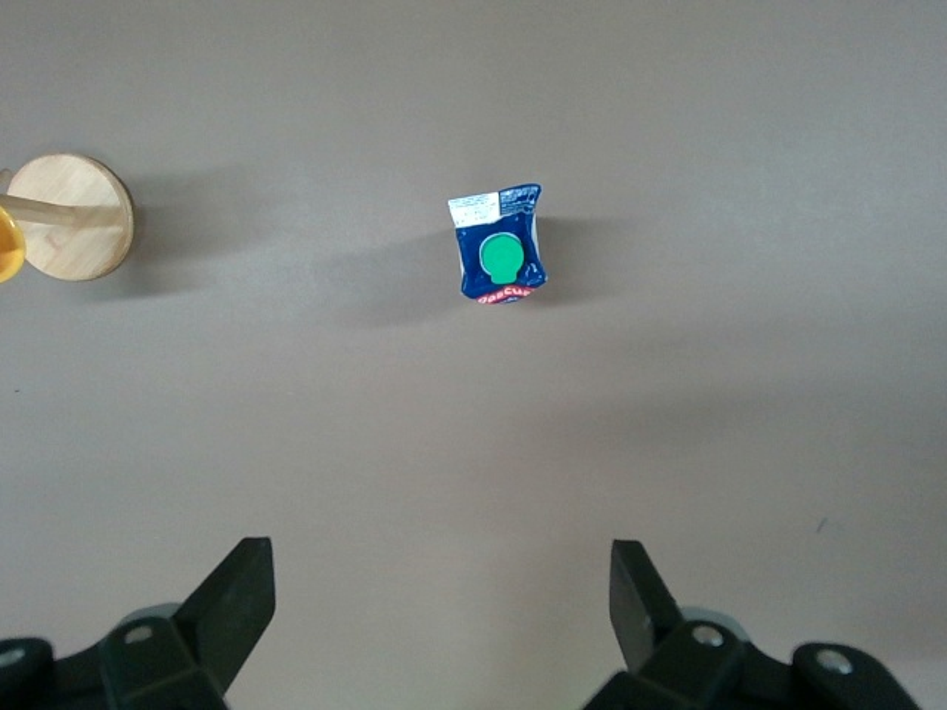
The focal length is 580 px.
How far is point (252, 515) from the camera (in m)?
0.649
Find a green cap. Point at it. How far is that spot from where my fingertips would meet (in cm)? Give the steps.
Where the fingertips would meet: at (442, 578), depth ~ 16.4 cm
Green cap: at (500, 250), depth ~ 42.1 cm
Forward = object depth - fingertip depth = 42.1 - 16.4 = 25.7 cm
Right of the fingertips ~ 2.7 cm
Down from the fingertips ~ -14.3 cm
Straight-line distance = sqrt(forward**2 + right**2 + down**2) = sqrt(25.7**2 + 2.7**2 + (-14.3)**2) = 29.5 cm
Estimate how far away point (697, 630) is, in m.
0.103
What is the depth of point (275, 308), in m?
0.617
